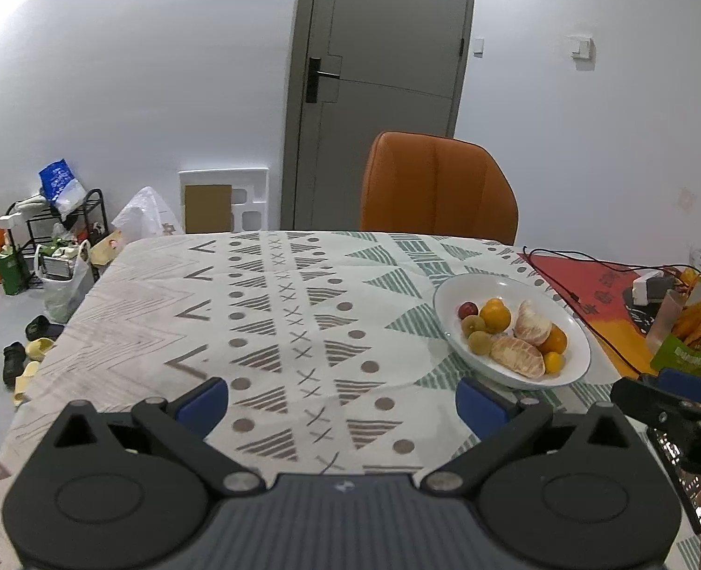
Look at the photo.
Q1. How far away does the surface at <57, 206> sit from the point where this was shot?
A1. Somewhere near 122.4 centimeters.

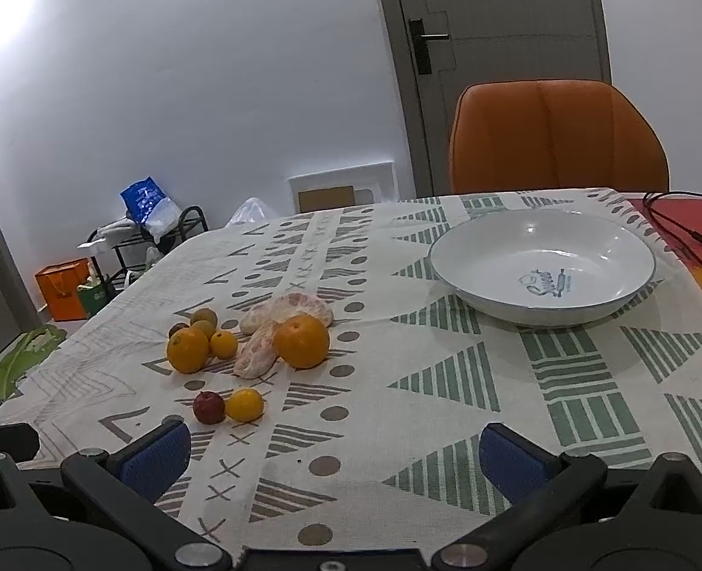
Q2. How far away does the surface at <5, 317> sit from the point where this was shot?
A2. Somewhere near 229.5 centimeters.

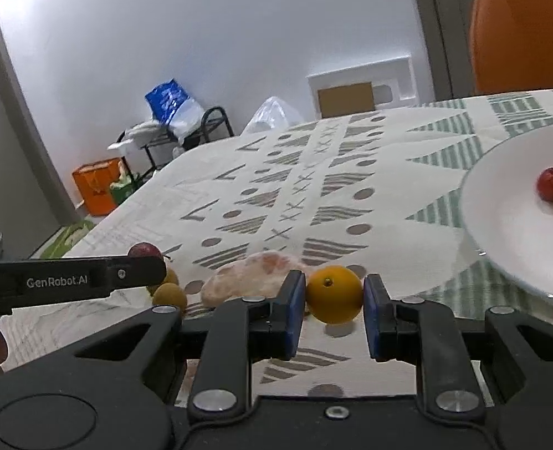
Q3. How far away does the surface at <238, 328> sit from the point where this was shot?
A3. Somewhere near 8.5 centimeters.

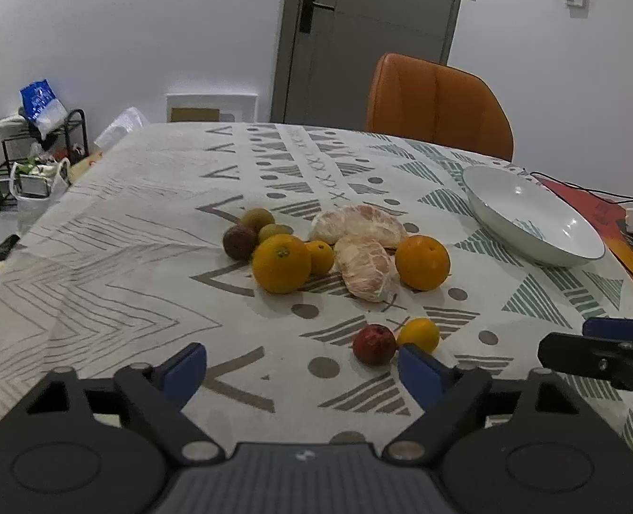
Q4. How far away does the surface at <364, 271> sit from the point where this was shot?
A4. Somewhere near 24.5 centimeters.

